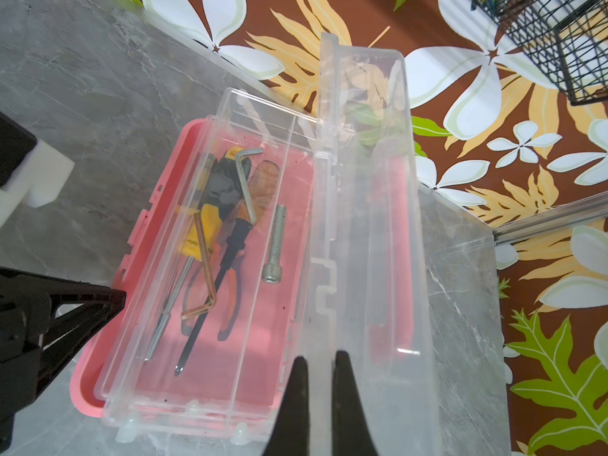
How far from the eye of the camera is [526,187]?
0.503 m

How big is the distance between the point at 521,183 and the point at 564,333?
273mm

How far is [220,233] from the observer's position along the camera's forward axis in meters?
0.262

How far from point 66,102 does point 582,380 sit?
2.772ft

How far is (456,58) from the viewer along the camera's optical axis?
0.351m

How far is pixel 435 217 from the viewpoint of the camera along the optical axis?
52.3 cm

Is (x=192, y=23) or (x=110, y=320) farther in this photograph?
(x=192, y=23)

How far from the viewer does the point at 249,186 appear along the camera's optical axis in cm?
27.9

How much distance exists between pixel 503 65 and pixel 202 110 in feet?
1.396

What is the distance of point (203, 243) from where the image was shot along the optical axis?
237 millimetres

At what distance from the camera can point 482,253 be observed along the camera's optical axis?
55.2 centimetres

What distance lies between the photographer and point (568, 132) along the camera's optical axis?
0.391m

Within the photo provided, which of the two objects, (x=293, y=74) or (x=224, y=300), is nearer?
(x=224, y=300)

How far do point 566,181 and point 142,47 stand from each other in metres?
0.745

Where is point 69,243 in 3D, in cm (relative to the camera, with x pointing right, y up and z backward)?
(-23.9, -1.4, -27.0)

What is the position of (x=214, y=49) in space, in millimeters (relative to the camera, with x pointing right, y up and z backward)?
(-150, 282, -438)

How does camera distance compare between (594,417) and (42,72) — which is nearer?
(42,72)

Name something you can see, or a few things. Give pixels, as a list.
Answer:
- raised clear lid (367,177)
